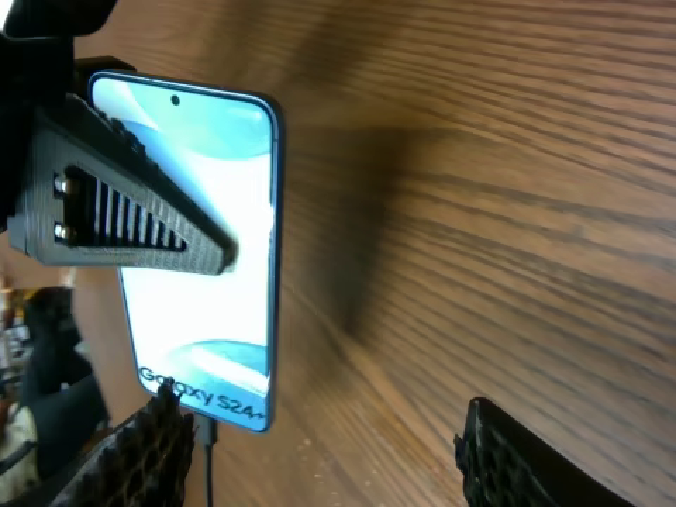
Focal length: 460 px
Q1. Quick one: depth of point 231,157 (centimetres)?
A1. Point 231,157 sits 15.5 cm from the camera.

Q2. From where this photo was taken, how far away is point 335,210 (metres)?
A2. In camera coordinates, point 335,210 has a depth of 0.251 m.

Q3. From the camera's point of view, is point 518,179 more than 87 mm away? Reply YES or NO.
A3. YES.

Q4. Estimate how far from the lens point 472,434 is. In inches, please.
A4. From the lens, point 472,434 is about 3.5 in away.

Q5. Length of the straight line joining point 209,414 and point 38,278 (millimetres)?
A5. A string stretched from point 209,414 to point 38,278 would measure 779 mm.

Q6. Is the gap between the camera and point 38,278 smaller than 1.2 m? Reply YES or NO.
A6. YES.

